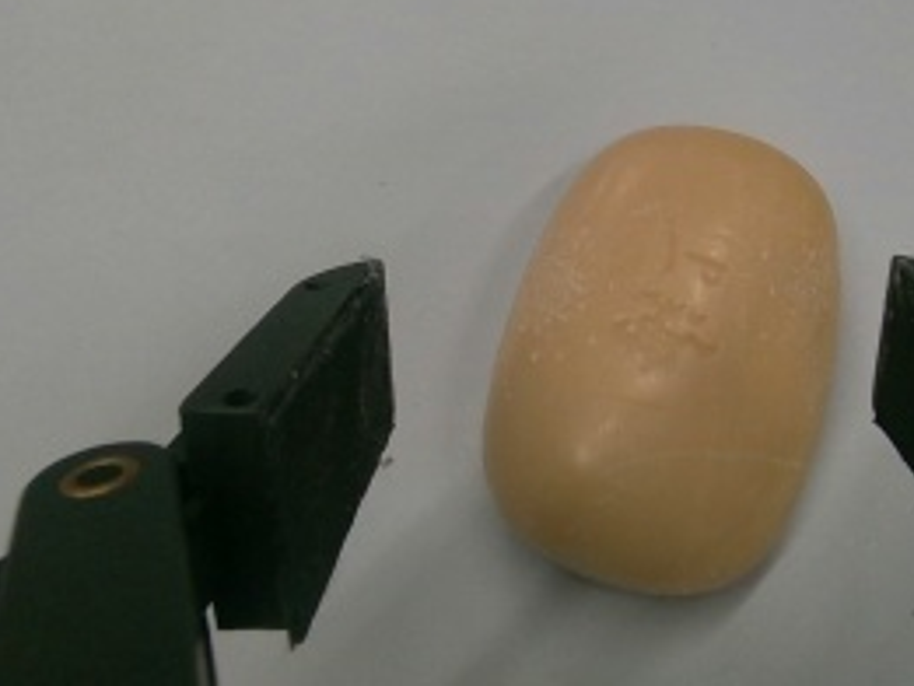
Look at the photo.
* **the soap bar at pixel (663,355) depth value:** 12.7 centimetres
* **required jaw opening for the soap bar at pixel (663,355):** 5.7 centimetres
